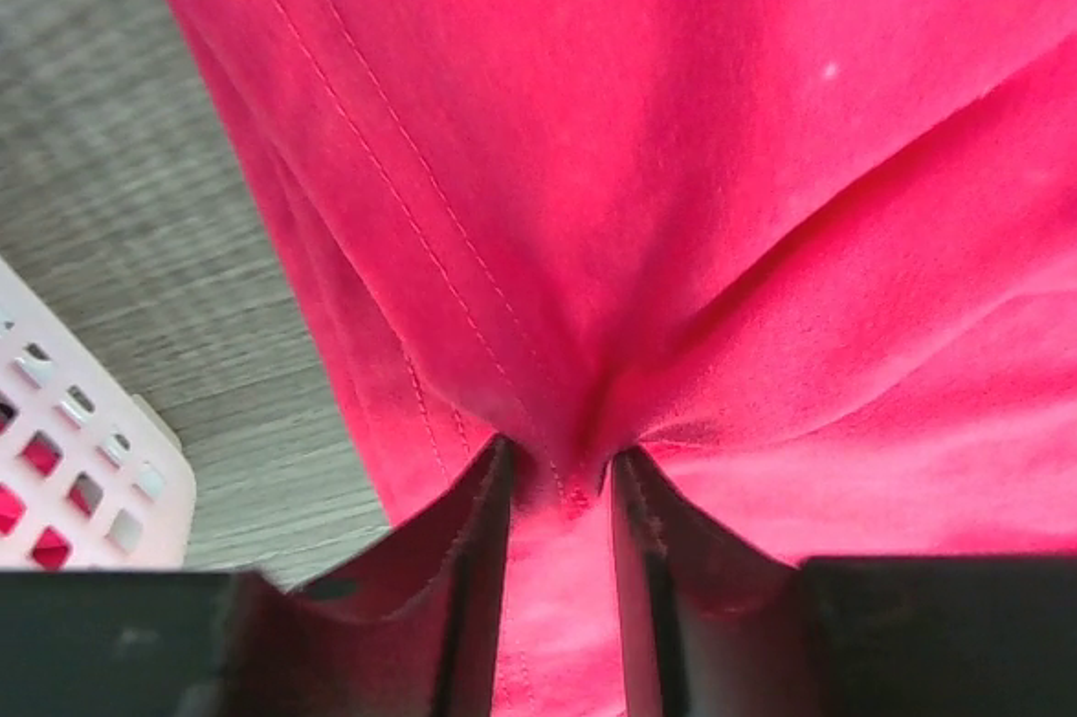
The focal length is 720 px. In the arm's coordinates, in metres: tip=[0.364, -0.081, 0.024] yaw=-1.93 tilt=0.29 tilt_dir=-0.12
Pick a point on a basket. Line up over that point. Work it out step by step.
Basket: at (92, 481)
Spot straight below the gripper: (565, 449)
Gap right in the image ~ -0.086 m
Gap up in the image ~ 0.006 m, ignoring height (the point only appears below the landing spot because of the viewpoint)
Image right, in the arm's axes = (cos(yaw), sin(yaw)) = (cos(-1.93), sin(-1.93)) = (-0.352, -0.936)
Image up, in the arm's axes = (-sin(yaw), cos(yaw)) = (0.936, -0.352)
Move = gap right * image right + gap up * image up = -0.086 * (-0.352, -0.936) + 0.006 * (0.936, -0.352) = (0.036, 0.078) m
New position = tip + move = (0.364, -0.081) + (0.036, 0.078) = (0.400, -0.003) m
Length of the move = sqrt(0.036**2 + 0.078**2) = 0.086 m
Lined up to begin with (within 0.02 m)? 0.086 >= 0.02, so no
